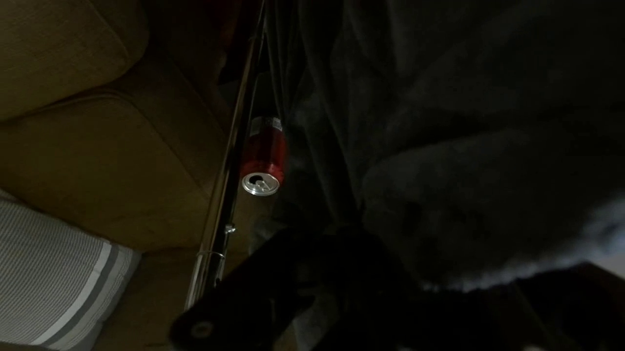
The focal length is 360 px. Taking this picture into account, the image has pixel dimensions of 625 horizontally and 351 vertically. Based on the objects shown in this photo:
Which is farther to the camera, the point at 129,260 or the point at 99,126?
the point at 129,260

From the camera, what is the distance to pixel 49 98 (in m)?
0.542

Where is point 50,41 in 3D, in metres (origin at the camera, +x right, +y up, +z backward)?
(-0.347, 0.177, -0.470)

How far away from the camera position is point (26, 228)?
30.33 inches

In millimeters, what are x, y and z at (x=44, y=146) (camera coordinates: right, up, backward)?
(-471, 53, -624)

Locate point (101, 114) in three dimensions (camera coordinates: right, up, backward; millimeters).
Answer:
(-333, 98, -560)

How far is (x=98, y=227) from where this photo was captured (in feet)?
2.784

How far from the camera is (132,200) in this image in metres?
0.749

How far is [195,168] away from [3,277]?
19.20 inches

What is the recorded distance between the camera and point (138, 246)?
94.0 cm

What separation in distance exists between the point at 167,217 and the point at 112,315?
385 millimetres

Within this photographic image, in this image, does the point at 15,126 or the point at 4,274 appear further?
the point at 4,274

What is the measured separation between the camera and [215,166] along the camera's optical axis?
68.9 cm

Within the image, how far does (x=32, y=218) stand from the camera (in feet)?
2.554

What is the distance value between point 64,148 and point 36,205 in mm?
252

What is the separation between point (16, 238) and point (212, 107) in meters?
0.515

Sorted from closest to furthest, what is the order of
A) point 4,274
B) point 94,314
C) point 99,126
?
point 99,126, point 4,274, point 94,314

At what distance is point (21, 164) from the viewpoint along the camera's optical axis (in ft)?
2.201

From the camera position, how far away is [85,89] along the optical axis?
53.3cm

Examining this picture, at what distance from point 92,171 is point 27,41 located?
0.882 feet

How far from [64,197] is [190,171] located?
0.307m

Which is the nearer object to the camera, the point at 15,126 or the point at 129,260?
the point at 15,126

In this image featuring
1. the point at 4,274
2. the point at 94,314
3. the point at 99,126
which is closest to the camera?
the point at 99,126
